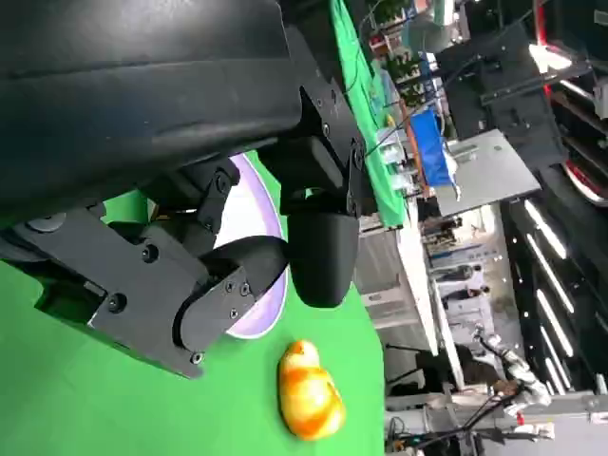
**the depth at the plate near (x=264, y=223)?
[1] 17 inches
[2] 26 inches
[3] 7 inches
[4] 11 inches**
1

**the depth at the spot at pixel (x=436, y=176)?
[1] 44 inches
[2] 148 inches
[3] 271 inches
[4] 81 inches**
1

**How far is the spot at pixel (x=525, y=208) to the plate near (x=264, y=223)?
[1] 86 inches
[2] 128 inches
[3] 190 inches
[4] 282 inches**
3

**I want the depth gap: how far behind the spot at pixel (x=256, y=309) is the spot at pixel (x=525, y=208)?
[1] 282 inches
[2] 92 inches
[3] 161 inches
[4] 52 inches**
3

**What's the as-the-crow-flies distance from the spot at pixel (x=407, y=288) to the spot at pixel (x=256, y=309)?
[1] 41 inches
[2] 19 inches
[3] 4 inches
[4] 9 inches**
1

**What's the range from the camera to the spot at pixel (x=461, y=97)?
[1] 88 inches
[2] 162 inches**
1

